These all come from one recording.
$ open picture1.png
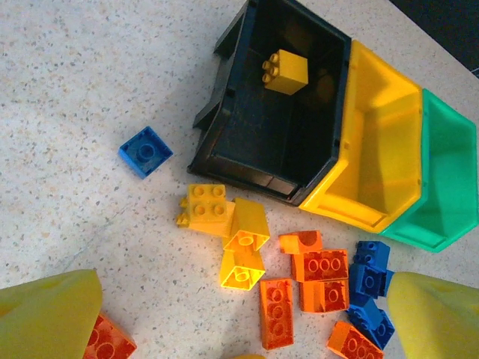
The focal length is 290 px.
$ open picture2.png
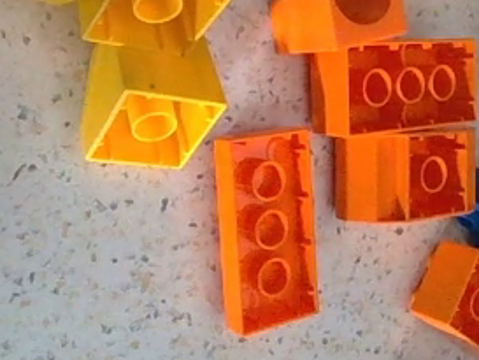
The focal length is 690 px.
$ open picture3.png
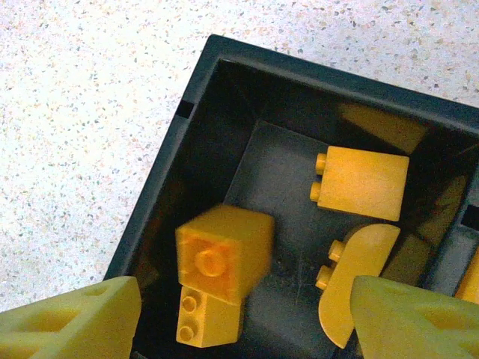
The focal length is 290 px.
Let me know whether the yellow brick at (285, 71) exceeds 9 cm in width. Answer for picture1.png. no
